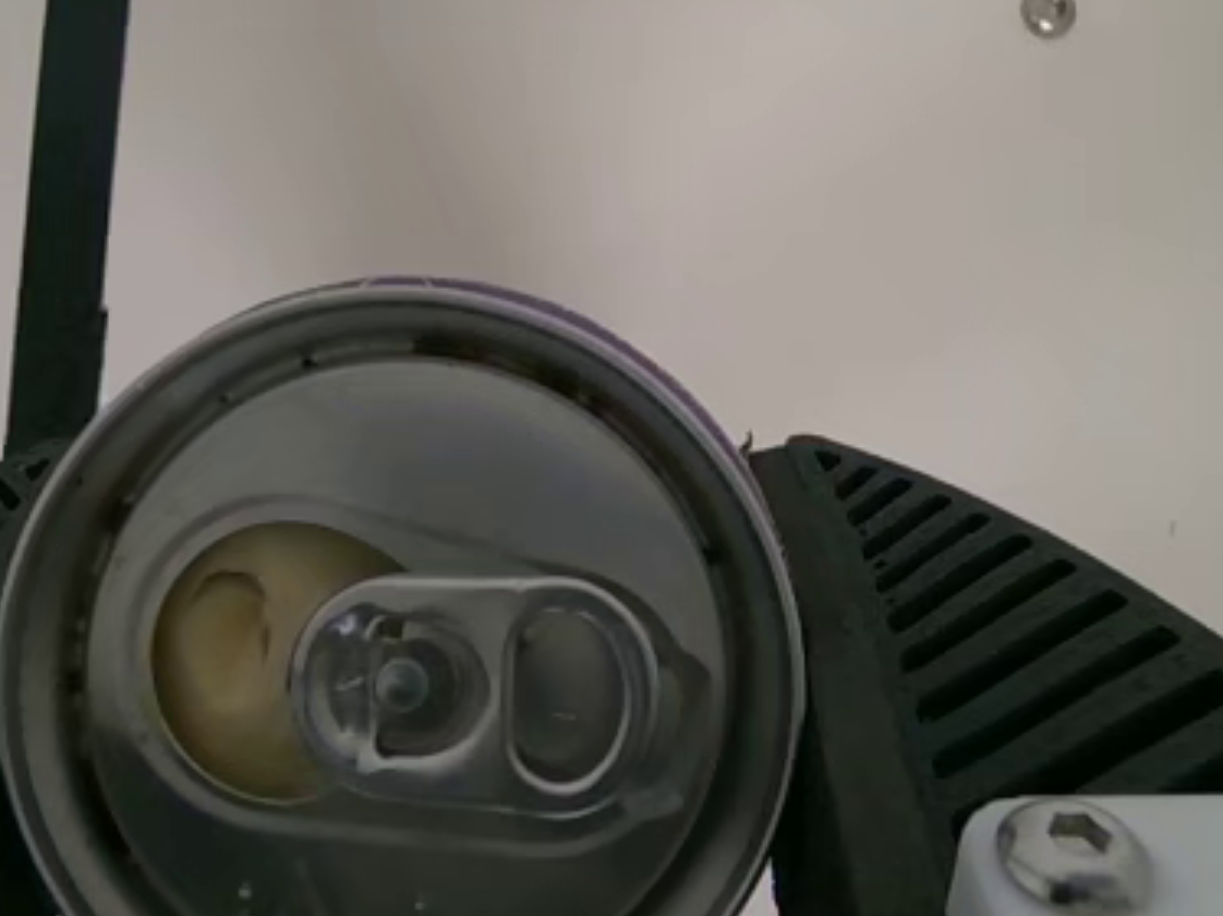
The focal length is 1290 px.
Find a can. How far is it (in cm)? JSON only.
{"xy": [400, 646], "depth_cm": 8.5}
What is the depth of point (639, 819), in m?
0.086
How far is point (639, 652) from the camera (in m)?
0.086
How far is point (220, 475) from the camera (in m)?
0.089
